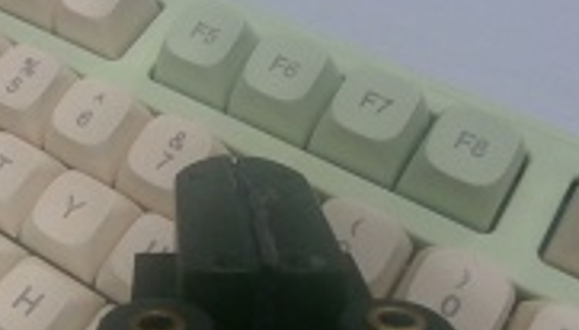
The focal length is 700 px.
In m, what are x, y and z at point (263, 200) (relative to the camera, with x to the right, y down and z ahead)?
(-0.004, 0.005, 0.096)

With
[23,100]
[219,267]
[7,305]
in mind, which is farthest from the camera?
[23,100]

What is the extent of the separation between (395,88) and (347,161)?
0.63 inches

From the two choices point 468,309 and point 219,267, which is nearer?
point 219,267

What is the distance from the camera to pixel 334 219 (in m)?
0.122

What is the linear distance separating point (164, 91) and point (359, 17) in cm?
7.9

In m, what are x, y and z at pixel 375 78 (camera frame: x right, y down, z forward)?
(0.016, -0.016, 0.136)

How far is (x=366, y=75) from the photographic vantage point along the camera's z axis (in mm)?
136

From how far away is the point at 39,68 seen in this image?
0.460 ft

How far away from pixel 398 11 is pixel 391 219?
0.101 meters

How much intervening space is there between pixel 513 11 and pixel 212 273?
15.8cm

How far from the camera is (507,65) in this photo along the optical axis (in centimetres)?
19.6

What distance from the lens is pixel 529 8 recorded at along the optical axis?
0.209m

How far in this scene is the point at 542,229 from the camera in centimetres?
13.1

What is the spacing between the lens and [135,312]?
0.074 m

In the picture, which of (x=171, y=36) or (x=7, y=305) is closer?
(x=7, y=305)

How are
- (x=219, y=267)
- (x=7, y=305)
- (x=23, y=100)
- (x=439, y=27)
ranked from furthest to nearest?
(x=439, y=27), (x=23, y=100), (x=7, y=305), (x=219, y=267)

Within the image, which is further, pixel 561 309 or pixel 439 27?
pixel 439 27

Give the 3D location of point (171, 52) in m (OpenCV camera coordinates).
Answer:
(-0.025, -0.023, 0.143)

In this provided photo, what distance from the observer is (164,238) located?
12.2 centimetres

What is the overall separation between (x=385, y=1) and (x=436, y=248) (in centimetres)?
10.8

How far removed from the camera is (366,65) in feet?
0.451
